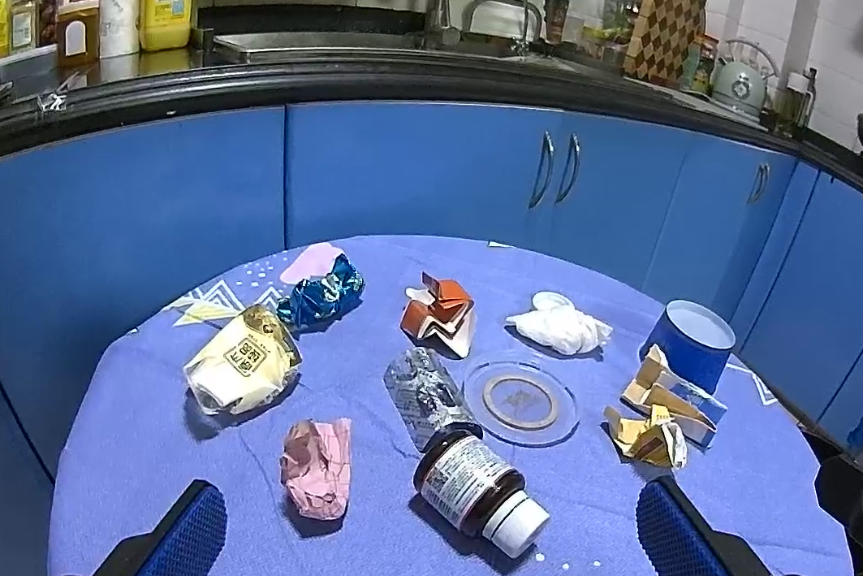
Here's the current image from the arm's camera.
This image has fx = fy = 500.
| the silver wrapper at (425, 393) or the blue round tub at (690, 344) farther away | blue round tub |
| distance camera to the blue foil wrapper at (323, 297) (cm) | 38.3 |
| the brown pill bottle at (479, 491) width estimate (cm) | 4.3 |
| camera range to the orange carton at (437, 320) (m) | 0.385 |
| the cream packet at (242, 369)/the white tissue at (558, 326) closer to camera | cream packet |
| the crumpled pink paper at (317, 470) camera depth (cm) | 25.4 |
